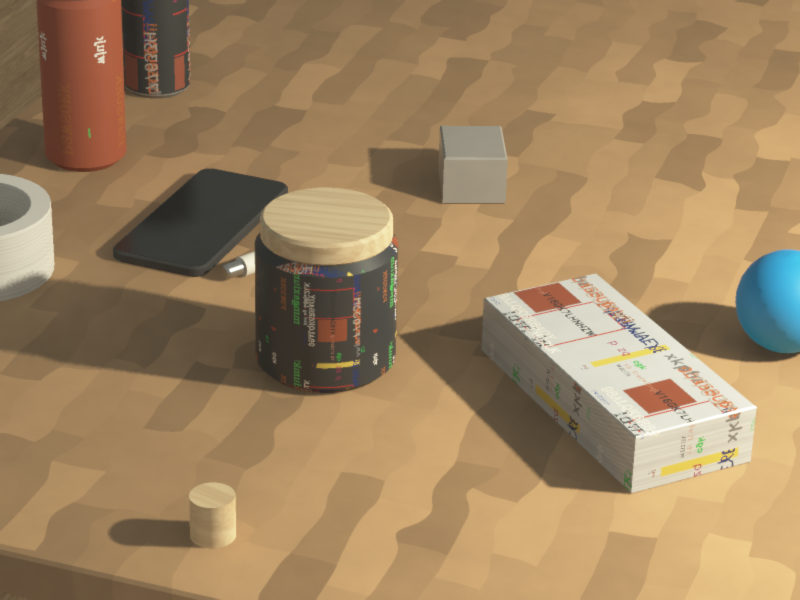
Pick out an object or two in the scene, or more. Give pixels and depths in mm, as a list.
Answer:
- box (618, 382): 1387 mm
- cylinder (212, 515): 1284 mm

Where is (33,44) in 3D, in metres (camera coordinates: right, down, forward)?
(-0.620, -0.432, 3.919)

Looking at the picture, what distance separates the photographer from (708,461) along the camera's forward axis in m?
1.368

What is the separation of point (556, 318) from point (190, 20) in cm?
65.3

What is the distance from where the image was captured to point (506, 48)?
1.950 meters

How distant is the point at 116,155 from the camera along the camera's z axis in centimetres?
172.1

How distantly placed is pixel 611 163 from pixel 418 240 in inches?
7.85

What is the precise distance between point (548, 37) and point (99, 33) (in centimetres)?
46.1

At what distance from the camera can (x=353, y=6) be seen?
2028 mm

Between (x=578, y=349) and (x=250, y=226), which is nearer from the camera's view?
(x=578, y=349)

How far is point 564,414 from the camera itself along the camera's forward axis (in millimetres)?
1408

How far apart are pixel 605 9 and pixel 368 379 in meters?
0.693

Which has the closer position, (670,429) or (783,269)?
(670,429)

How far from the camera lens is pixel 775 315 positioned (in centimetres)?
146.5

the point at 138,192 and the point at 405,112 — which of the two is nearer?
the point at 138,192

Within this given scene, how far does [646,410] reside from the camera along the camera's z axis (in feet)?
4.460

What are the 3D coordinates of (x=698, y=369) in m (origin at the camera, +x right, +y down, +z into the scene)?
(0.181, 0.042, 1.403)

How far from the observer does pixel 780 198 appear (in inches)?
67.16
